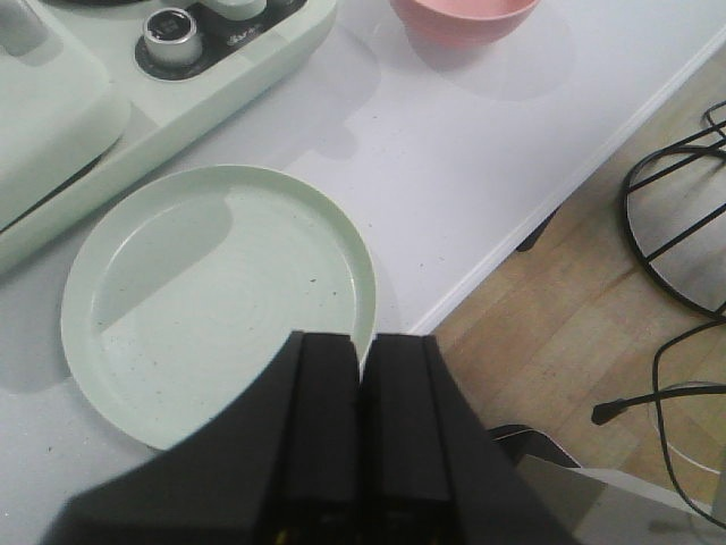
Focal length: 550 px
> Pixel (310, 235) is how far from the camera? Report lengths in millimeters. Roughly is fine. Return JSON.
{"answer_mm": 375}
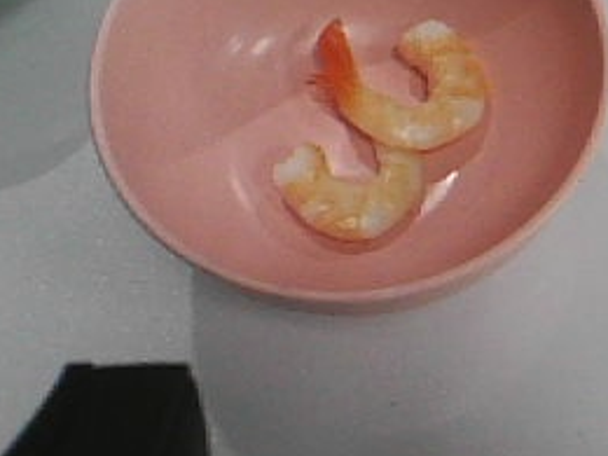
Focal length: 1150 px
> Pixel (5, 415) is how far from the camera? Report lengths in millimeters. Roughly is fine. Return JSON.
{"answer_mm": 332}
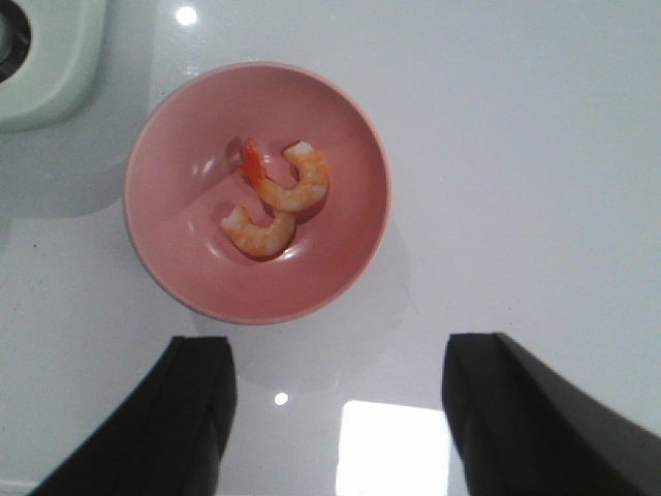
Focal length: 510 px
> Pixel (124, 50) is how far from the camera? Report lengths in millimeters. Roughly is fine. Return JSON.
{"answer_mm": 328}
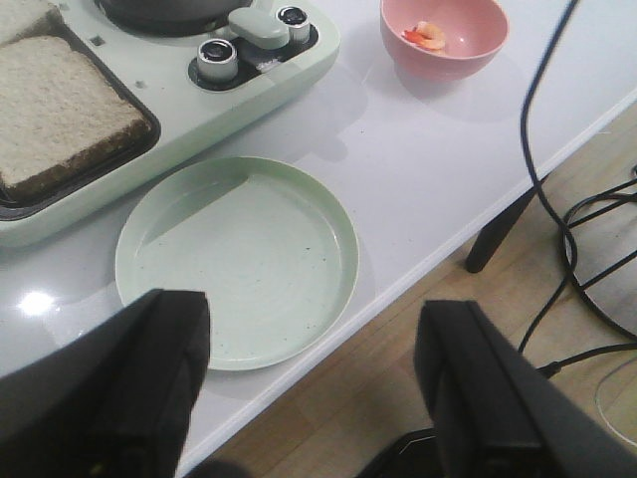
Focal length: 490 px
> Pixel (612, 379) is how far from the camera? Report lengths in millimeters. Roughly is fine. Return JSON.
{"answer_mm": 1219}
